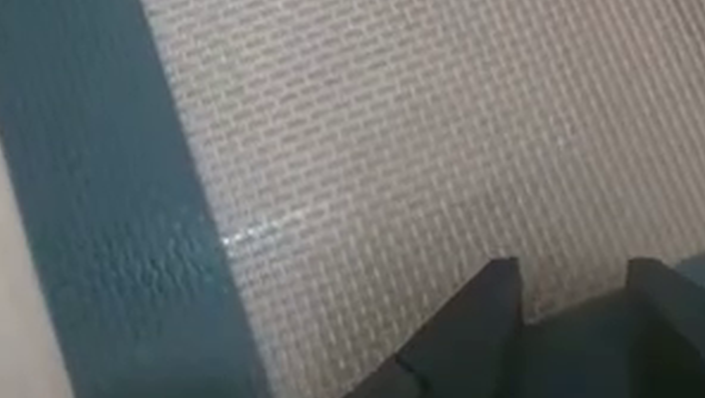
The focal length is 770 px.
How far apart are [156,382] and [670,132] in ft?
0.269

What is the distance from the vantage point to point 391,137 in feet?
0.379

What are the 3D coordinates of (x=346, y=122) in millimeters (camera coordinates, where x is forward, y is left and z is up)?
(117, 0, 11)

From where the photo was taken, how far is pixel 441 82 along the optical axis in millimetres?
115

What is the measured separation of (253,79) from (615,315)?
0.064m

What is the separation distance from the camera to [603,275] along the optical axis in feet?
0.356

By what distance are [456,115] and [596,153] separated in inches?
0.86

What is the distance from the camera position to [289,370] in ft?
0.371

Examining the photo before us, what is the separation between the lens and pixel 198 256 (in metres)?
0.117

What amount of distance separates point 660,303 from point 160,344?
69 mm

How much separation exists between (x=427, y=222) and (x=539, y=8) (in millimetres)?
37

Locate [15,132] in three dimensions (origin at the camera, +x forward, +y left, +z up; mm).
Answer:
(123, 48, 10)

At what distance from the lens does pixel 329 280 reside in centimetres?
11.4

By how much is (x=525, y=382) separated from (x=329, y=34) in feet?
0.193

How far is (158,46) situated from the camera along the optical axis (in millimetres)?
122

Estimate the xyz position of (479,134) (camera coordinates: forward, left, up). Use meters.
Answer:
(0.114, -0.019, 0.010)

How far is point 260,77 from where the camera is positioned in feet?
0.391

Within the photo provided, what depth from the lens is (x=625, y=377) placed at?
0.107 metres
